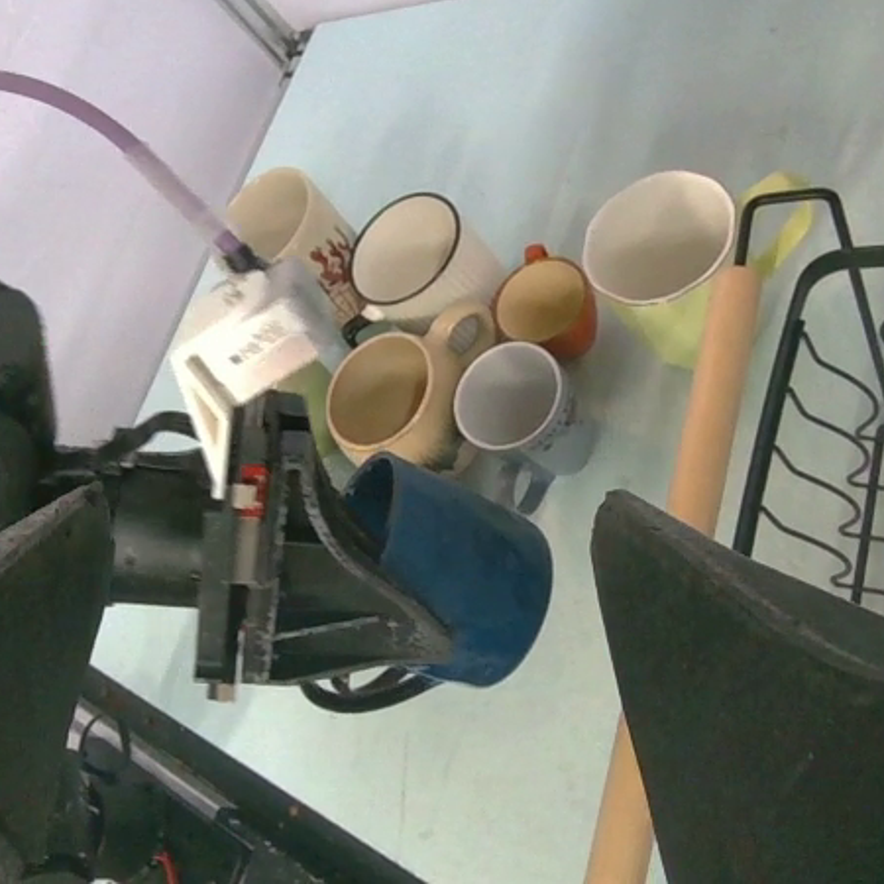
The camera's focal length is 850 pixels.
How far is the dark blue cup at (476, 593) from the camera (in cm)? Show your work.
Real size ≈ 9.6 cm
Opposite edges: (423, 469), (510, 671)
Apparent size = √((510 − 423)² + (671 − 469)²) = 220 px
Depth = focal length × real size ÷ apparent size = 850 × 9.6 ÷ 220 = 37.1 cm
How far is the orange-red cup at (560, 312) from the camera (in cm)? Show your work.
Real size ≈ 6.9 cm
Opposite edges: (504, 281), (595, 332)
Apparent size = √((595 − 504)² + (332 − 281)²) = 104 px
Depth = focal length × real size ÷ apparent size = 850 × 6.9 ÷ 104 = 56.4 cm
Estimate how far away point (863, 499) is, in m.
0.45
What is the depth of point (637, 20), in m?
0.67
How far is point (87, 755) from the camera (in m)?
0.67
